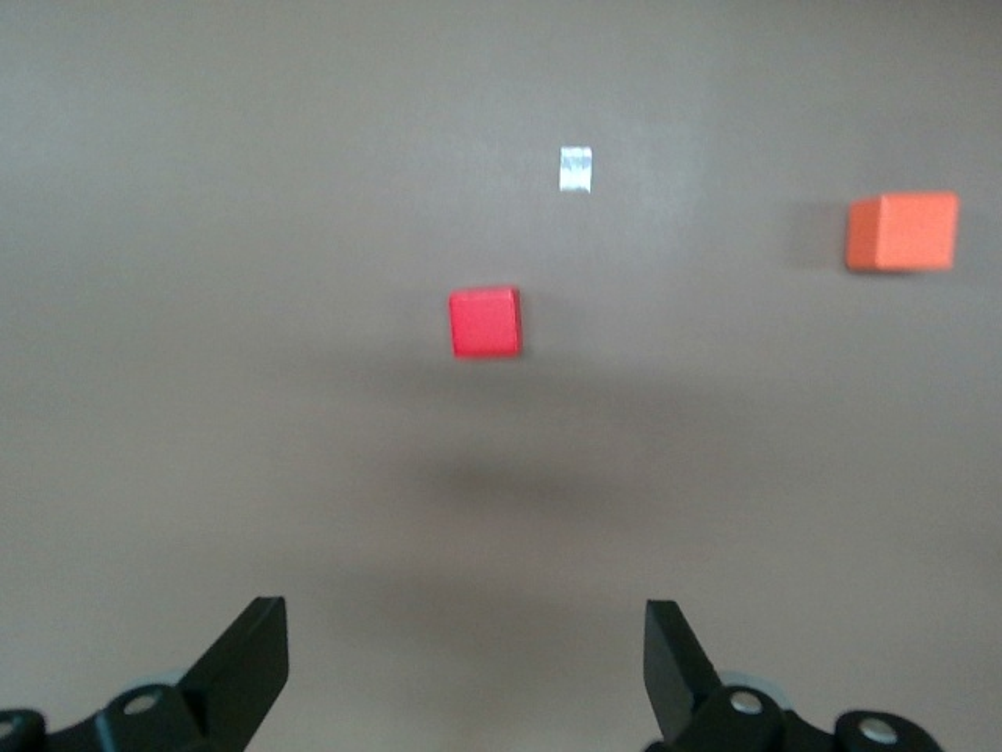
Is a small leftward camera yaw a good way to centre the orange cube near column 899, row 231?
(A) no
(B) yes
(A) no
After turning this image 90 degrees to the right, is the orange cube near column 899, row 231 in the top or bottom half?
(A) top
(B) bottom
(B) bottom
